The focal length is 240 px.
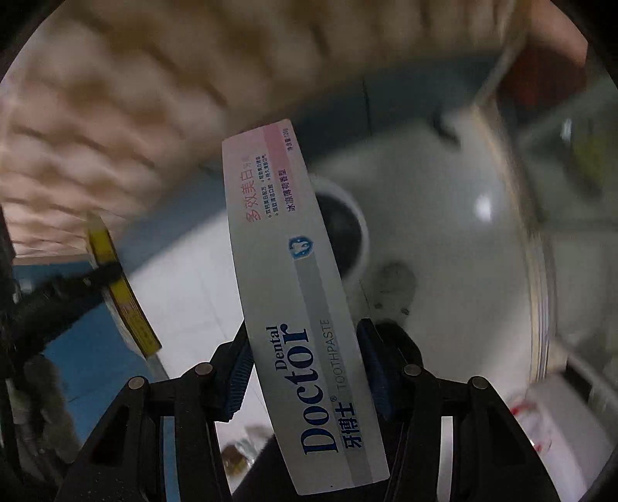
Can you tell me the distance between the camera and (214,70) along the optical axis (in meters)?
0.135

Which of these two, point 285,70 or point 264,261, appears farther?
point 285,70

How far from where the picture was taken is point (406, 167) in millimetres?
511

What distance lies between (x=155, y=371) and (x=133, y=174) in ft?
4.321

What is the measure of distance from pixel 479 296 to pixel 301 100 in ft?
1.945

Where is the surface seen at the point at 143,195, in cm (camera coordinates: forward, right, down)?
(25.6, -22.0, -9.0)

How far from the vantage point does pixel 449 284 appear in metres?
0.520

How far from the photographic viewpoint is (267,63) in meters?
0.149

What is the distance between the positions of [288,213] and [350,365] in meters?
0.072

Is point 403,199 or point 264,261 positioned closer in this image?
point 264,261

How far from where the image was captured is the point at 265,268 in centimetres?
10.4

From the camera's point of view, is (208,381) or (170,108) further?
(170,108)

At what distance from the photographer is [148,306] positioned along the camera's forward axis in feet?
3.447

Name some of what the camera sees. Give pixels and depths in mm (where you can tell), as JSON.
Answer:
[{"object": "seasoning box", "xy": [124, 294]}, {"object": "long white toothpaste box", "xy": [294, 278], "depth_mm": 101}]

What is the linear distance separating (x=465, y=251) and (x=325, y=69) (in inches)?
20.30

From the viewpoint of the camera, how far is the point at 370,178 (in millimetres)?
544

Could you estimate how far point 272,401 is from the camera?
0.087 metres

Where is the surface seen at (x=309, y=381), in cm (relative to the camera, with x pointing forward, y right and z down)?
(8.8, 0.1, 4.8)
